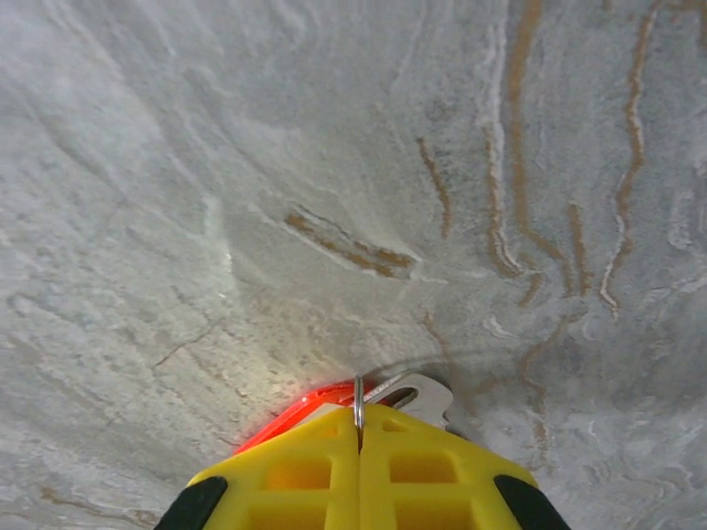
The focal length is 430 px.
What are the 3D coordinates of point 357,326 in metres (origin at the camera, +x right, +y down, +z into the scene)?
(0.000, 0.012, 0.083)

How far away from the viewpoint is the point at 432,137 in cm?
6.0

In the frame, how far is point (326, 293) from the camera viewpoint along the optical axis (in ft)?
0.252

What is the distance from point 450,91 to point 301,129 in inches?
0.79

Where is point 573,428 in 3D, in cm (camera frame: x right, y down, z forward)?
(6.0, 4.5, 11.7)

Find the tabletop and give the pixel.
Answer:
[331,167]

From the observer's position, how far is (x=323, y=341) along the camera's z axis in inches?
3.36

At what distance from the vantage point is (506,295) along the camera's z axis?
8.1 centimetres

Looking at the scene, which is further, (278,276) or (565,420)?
(565,420)

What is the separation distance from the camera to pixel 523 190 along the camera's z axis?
0.219 feet

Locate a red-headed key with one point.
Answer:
(302, 404)

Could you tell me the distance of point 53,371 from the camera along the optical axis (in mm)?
84

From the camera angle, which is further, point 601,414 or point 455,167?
point 601,414

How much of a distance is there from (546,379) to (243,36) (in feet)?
0.307

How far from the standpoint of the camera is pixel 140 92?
0.053 meters

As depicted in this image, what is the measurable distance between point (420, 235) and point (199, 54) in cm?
4.0

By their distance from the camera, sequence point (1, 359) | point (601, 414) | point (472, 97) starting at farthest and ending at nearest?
point (601, 414) → point (1, 359) → point (472, 97)

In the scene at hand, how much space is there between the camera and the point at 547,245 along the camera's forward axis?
7.4cm

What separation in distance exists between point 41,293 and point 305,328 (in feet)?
0.147
